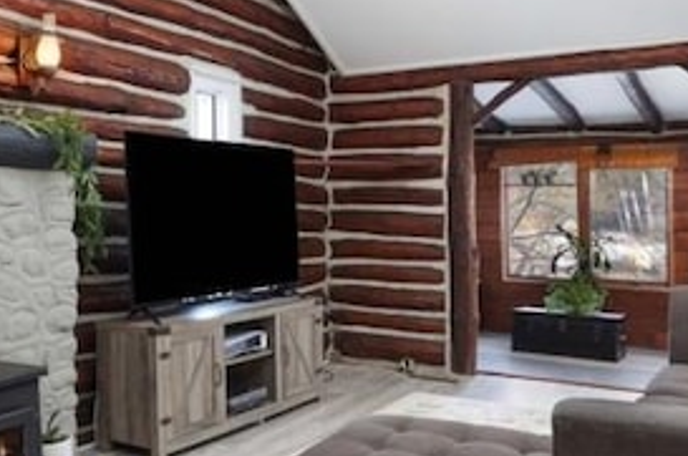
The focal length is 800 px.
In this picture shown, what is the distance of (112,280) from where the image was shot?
4578 millimetres

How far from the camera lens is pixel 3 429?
9.48 ft

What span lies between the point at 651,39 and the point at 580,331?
3158 millimetres

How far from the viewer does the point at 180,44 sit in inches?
206

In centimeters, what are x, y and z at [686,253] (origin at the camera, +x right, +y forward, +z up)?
(353, 902, -26)

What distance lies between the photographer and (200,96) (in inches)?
217

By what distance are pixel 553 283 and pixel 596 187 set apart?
1268mm

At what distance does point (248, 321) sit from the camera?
5.01m

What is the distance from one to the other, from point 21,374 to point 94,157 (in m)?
1.30

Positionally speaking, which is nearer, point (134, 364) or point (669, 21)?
point (134, 364)

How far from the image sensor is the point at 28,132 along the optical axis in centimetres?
342

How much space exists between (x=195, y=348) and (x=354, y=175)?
290 cm

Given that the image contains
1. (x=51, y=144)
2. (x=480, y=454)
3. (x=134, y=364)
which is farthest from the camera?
(x=134, y=364)

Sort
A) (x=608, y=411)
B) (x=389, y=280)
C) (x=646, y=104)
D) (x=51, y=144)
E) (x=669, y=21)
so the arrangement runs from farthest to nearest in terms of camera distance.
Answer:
(x=646, y=104) → (x=389, y=280) → (x=669, y=21) → (x=51, y=144) → (x=608, y=411)

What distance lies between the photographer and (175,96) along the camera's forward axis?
5211mm

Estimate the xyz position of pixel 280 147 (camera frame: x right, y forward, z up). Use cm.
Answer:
(-48, 581, 59)

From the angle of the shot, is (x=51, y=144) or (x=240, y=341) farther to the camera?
(x=240, y=341)

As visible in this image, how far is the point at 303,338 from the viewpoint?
5.43 metres

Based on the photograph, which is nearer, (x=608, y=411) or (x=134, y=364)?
(x=608, y=411)

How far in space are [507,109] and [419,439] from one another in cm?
678

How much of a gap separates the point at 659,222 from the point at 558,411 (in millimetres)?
7735

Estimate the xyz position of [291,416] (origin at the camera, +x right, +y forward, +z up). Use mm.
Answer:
(-365, 5191, -1224)

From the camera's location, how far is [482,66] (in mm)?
6408
